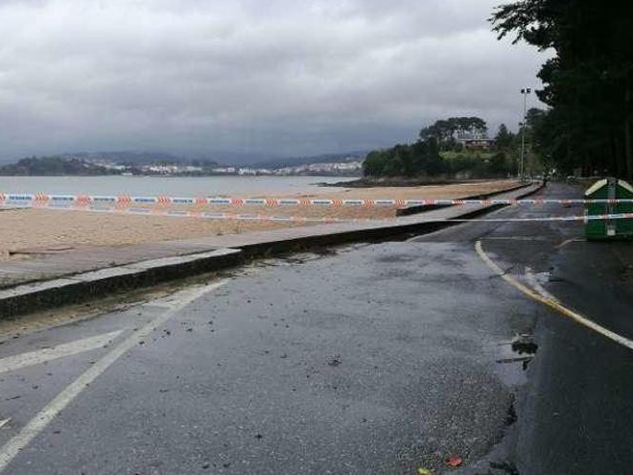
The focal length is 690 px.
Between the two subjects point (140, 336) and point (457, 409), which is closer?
point (457, 409)

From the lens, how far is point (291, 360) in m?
5.75

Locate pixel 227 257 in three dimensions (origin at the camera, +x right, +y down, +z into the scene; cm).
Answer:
(-152, 34, 1174)

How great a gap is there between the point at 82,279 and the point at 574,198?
41.6 m

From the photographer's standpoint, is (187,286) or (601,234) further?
(601,234)

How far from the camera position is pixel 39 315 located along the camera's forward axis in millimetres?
7437

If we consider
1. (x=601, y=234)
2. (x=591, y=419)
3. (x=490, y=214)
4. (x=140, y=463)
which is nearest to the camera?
(x=140, y=463)

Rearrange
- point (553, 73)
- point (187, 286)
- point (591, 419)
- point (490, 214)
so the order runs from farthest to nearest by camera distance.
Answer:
point (553, 73) > point (490, 214) > point (187, 286) > point (591, 419)

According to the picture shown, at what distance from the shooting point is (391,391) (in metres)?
4.96

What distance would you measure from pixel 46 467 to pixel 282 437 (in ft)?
4.34

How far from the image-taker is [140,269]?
9.65 meters

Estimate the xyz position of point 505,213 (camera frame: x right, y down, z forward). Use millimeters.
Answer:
(7888, -1000, 29444)

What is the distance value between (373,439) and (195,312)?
13.3 ft

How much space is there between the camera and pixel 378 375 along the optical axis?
5.36 meters

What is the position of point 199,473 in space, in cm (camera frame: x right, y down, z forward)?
(-61, 122, 356)

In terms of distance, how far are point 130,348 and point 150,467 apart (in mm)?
2531

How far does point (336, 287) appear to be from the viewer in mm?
9581

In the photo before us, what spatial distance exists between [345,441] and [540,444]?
111 cm

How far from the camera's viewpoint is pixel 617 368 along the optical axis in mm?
5697

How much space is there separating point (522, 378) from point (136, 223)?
25175 millimetres

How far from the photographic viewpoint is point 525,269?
38.7 feet

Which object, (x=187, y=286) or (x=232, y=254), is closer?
(x=187, y=286)

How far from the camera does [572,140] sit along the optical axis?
59643mm
